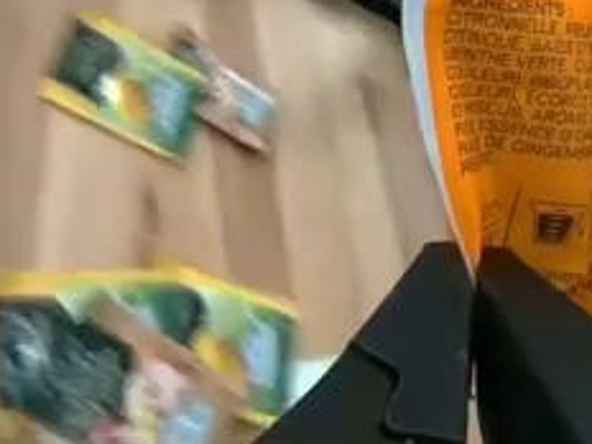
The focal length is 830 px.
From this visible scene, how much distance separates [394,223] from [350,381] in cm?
45.9

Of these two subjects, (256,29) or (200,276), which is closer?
(200,276)

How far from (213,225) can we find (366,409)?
363 millimetres

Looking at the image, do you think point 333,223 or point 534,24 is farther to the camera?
point 333,223

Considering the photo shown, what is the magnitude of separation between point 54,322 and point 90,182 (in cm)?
8.1

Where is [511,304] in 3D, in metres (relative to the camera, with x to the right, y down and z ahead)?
(0.023, 0.009, 0.086)

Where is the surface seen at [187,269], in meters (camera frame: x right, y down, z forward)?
(-0.049, 0.021, 0.399)

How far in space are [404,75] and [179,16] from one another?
0.698 ft

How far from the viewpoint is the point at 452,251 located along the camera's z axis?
0.338ft

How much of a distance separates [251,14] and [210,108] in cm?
12.0

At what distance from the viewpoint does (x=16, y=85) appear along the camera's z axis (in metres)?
0.399

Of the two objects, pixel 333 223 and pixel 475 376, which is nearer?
pixel 475 376

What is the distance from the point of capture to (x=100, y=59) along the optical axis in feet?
1.426

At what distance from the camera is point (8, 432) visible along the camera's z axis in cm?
30.7

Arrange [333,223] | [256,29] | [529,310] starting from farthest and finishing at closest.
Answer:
1. [256,29]
2. [333,223]
3. [529,310]

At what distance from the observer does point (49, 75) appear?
41.3 centimetres

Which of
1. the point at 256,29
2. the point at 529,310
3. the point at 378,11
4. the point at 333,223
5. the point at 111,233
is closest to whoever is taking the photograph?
the point at 529,310

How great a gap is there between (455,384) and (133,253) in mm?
327

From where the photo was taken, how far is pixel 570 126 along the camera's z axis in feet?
0.346

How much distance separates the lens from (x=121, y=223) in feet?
1.280

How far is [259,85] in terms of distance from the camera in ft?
1.694

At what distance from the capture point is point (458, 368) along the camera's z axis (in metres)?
0.072

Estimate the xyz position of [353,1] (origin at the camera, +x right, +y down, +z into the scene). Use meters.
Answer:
(0.048, -0.182, 0.669)
